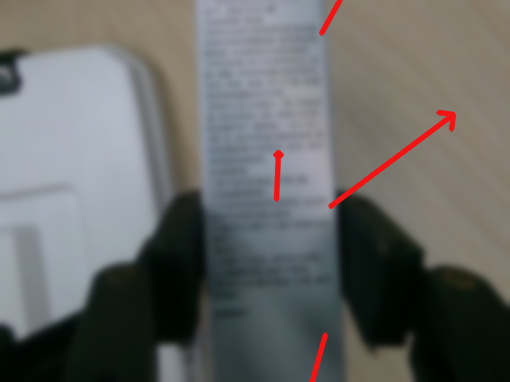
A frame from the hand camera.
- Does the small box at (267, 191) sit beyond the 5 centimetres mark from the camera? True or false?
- True.
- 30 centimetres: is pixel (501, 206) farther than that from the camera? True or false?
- False.
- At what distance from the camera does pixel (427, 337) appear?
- Depth: 6.2 centimetres.
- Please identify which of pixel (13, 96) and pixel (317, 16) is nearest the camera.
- Pixel (317, 16) is nearer.
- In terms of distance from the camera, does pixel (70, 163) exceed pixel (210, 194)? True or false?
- True.
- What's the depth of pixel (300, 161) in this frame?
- Close to 7.6 centimetres.
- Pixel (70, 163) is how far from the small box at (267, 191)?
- Roughly 10.9 centimetres in a straight line.
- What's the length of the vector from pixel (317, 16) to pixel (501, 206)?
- Approximately 15.7 centimetres.
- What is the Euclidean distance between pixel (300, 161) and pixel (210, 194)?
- Somewhere around 2.1 centimetres.
